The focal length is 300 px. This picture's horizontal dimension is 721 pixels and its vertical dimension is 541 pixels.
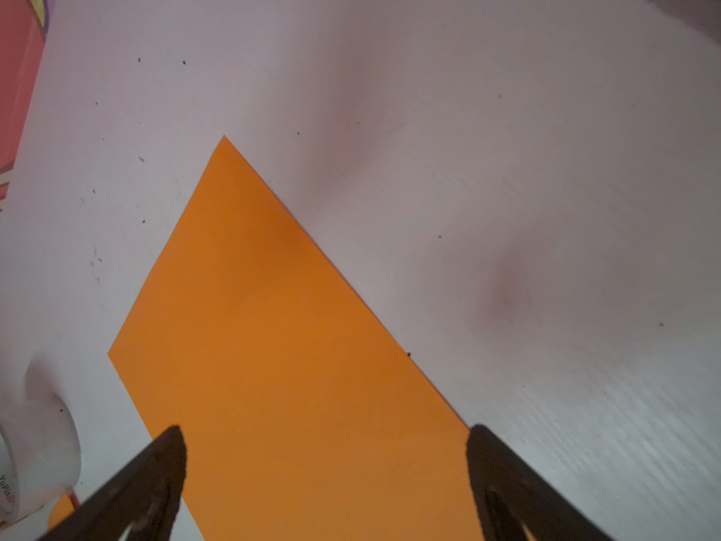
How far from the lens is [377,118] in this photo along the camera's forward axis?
5.67 inches

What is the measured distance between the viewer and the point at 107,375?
25.3cm

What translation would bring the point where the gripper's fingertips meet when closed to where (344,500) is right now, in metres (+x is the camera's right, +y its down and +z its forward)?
(0.000, 0.066, 0.070)

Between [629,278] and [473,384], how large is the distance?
0.215ft

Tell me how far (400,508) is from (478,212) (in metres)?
0.137

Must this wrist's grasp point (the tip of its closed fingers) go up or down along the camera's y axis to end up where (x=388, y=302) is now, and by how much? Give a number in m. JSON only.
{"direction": "up", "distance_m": 0.036}

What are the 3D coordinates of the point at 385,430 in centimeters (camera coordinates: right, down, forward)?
(1.2, 7.5, 15.3)

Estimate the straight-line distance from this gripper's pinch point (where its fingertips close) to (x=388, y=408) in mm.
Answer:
63

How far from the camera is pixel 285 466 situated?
0.180 metres

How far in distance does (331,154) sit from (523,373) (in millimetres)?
126

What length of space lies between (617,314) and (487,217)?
0.054 meters

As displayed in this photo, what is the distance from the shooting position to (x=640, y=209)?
112 mm

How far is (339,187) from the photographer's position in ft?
0.505

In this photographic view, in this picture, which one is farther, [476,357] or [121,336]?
[121,336]

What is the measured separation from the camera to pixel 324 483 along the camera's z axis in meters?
0.170

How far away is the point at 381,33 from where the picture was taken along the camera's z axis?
5.53 inches

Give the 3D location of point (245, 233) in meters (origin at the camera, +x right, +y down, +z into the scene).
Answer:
(-0.071, -0.021, 0.180)

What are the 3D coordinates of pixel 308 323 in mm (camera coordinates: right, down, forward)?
(-30, 27, 167)

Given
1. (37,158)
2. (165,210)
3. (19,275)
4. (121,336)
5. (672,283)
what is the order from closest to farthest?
(672,283) → (165,210) → (121,336) → (37,158) → (19,275)

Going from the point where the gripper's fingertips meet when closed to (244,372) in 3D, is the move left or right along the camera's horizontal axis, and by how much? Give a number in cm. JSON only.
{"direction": "left", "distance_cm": 6.7}

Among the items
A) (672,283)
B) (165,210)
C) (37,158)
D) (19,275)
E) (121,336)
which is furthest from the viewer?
(19,275)

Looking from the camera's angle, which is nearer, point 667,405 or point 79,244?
point 667,405

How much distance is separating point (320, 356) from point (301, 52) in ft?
0.498

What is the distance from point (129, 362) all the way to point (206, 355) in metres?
0.097

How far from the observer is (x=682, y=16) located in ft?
0.353

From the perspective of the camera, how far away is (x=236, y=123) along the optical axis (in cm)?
17.7

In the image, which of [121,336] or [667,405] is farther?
[121,336]
